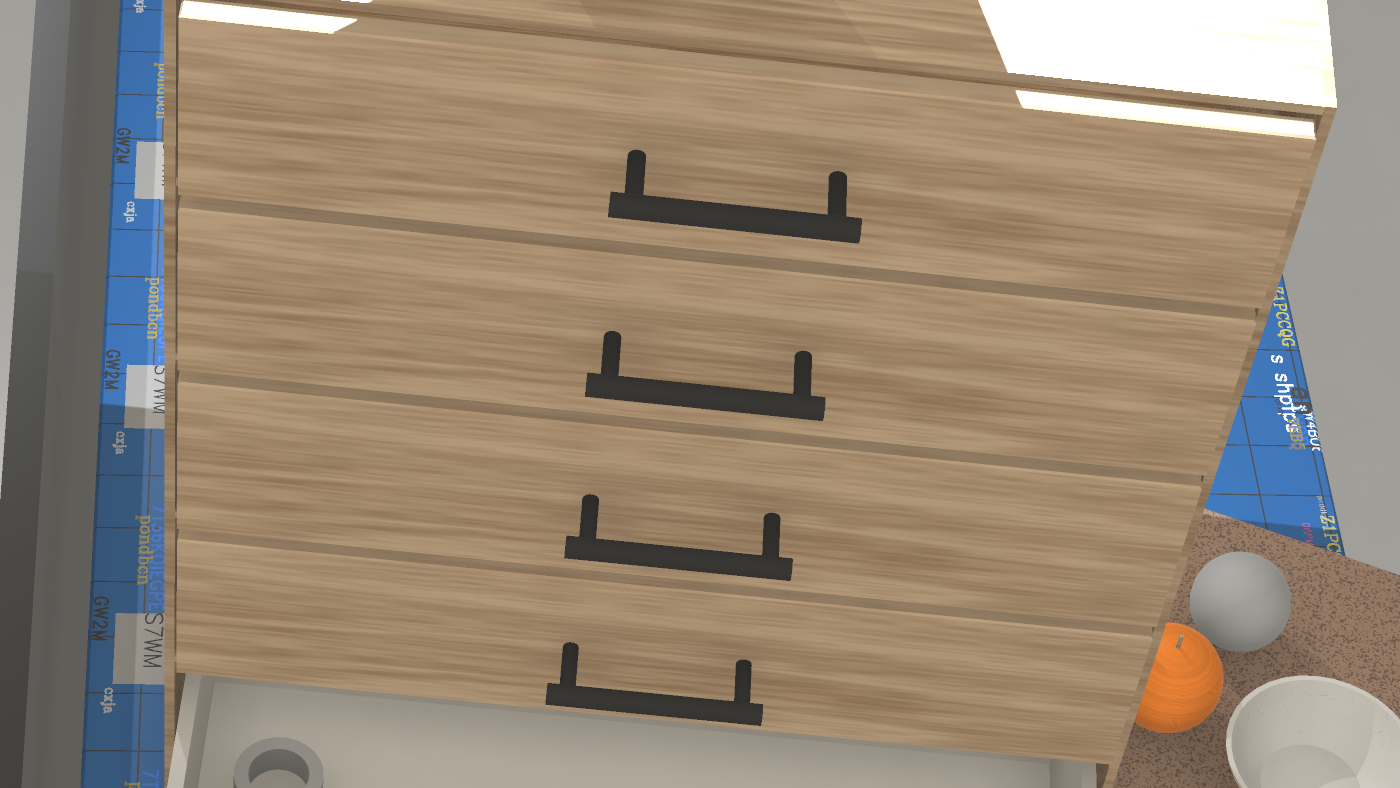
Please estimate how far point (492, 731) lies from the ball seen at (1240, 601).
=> Approximately 0.42 m.
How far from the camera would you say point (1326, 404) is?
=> Approximately 3.15 m.
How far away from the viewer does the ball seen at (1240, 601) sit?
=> Approximately 2.09 m.
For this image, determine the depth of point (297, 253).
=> Approximately 1.66 m.
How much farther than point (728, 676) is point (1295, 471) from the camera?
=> Approximately 0.35 m.
